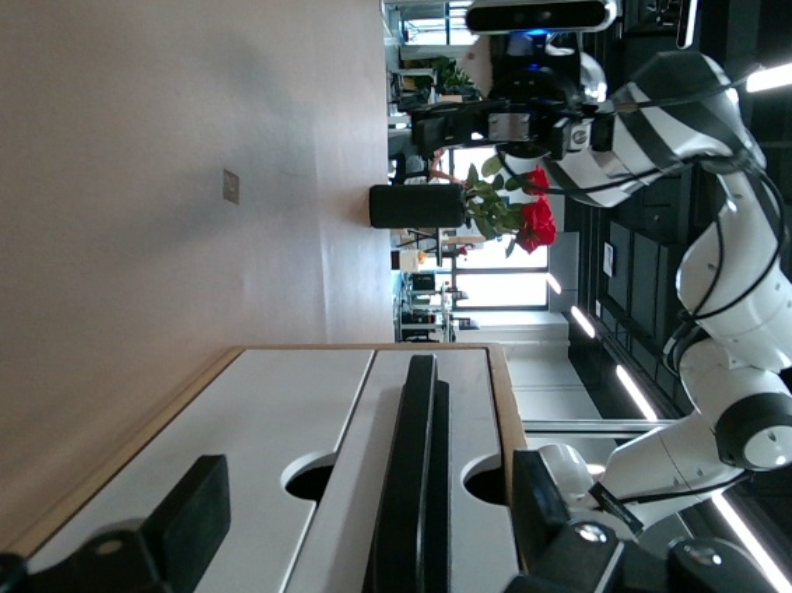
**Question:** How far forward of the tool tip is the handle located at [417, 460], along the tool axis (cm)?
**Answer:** 4.4

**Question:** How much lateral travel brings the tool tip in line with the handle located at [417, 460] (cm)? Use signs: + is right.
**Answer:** 1.4

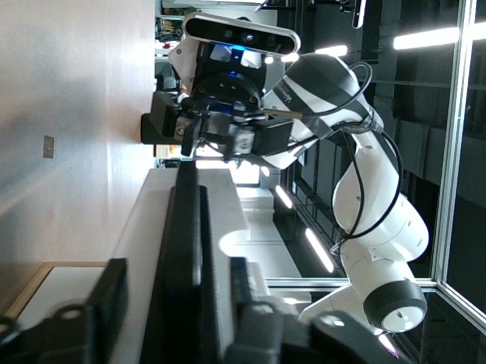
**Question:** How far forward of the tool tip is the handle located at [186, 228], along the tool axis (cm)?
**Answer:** 2.1

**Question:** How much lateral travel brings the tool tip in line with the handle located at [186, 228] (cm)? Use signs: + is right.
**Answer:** 0.2

